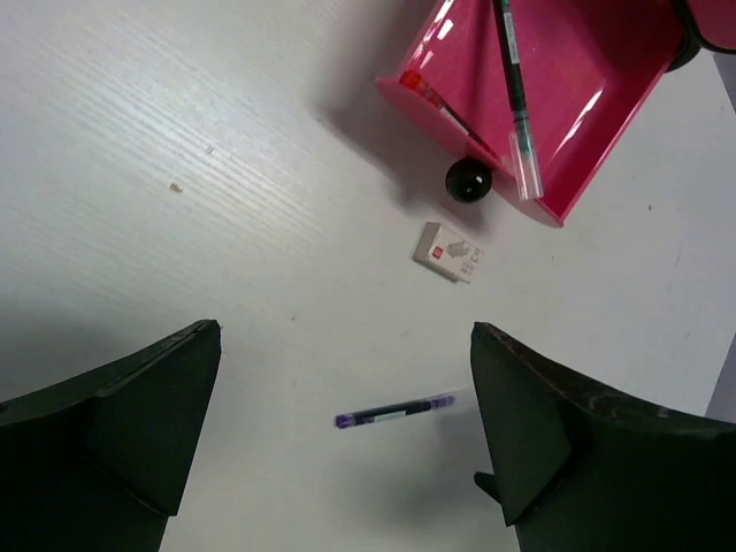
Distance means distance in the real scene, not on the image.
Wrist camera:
Prompt: How far is pixel 211,167 to pixel 110,465?
Response: 20.8 cm

Prompt: Work out how far pixel 362,414 is from the camera's viewpoint.
Response: 34.7 cm

Prompt: Depth of pixel 366,467 from the viewer?
Response: 36.0 cm

Prompt: How far away does pixel 211,167 sit from the point where this was shot?
Response: 26.3 cm

Prompt: Tell me which of pixel 487,395 and pixel 110,465 sits nearer to the lens.
Response: pixel 110,465

Prompt: How far into the scene is pixel 462,24, counting from the camera?
Response: 27.5 cm

Prompt: I need to know if pixel 497,426 is closer than 22 cm to the camera. Yes or no?
Response: yes

